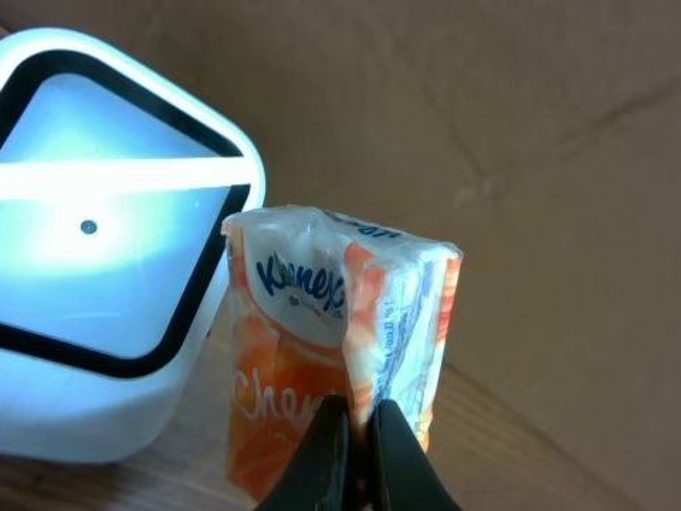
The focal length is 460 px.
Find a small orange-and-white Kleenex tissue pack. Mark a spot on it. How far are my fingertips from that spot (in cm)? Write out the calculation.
Where the fingertips would meet: pixel (365, 422), depth: about 9.5 cm
Small orange-and-white Kleenex tissue pack: pixel (344, 286), depth: about 8.9 cm
Ahead = object depth - fingertip depth = 8.9 - 9.5 = -0.6 cm
Right of the fingertips: about -0.4 cm
Down from the fingertips: about -2.9 cm
Total distance = sqrt(ahead^2 + right^2 + down^2) = sqrt((-0.6)^2 + (-0.4)^2 + (-2.9)^2) = 3.0 cm
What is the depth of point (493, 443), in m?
0.352
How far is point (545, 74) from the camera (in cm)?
16.7
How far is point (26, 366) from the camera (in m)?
0.128
